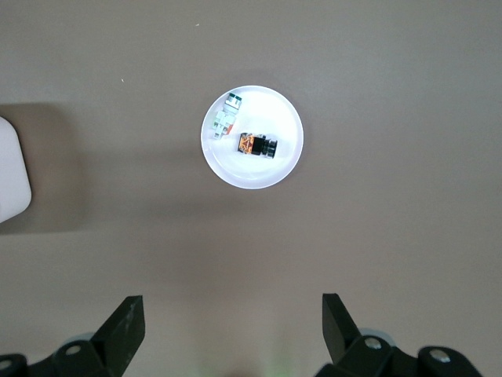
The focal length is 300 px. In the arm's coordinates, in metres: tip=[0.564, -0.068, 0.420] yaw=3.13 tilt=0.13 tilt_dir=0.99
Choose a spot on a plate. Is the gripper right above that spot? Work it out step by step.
Plate: pixel (259, 177)
Spot straight below the gripper: (260, 170)
Gap right in the picture ≈ -0.004 m
Gap up in the picture ≈ -0.011 m
Picture right, in the arm's axes = (cos(yaw), sin(yaw)) = (cos(3.13), sin(3.13)) = (-1.000, 0.012)
Picture up, in the arm's axes = (-sin(yaw), cos(yaw)) = (-0.012, -1.000)
Move = gap right × picture right + gap up × picture up = -0.004 × (-1.000, 0.012) + (-0.011) × (-0.012, -1.000) = (0.004, 0.011) m
Target = tip + move = (0.564, -0.068) + (0.004, 0.011) = (0.568, -0.057) m
Length of the move = √(0.004² + 0.011²) = 0.012 m
Lined up (within 0.02 m)? 0.012 < 0.02, so yes
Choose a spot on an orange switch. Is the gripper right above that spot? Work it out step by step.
Orange switch: pixel (258, 144)
Spot straight below the gripper: (260, 170)
Gap right in the picture ≈ -0.004 m
Gap up in the picture ≈ 0.051 m
Picture right, in the arm's axes = (cos(yaw), sin(yaw)) = (cos(3.13), sin(3.13)) = (-1.000, 0.012)
Picture up, in the arm's axes = (-sin(yaw), cos(yaw)) = (-0.012, -1.000)
Move = gap right × picture right + gap up × picture up = -0.004 × (-1.000, 0.012) + 0.051 × (-0.012, -1.000) = (0.003, -0.051) m
Target = tip + move = (0.564, -0.068) + (0.003, -0.051) = (0.567, -0.119) m
Length of the move = √(0.003² + (-0.051)²) = 0.051 m
Lined up (within 0.02 m)? 0.051 ≥ 0.02, so no
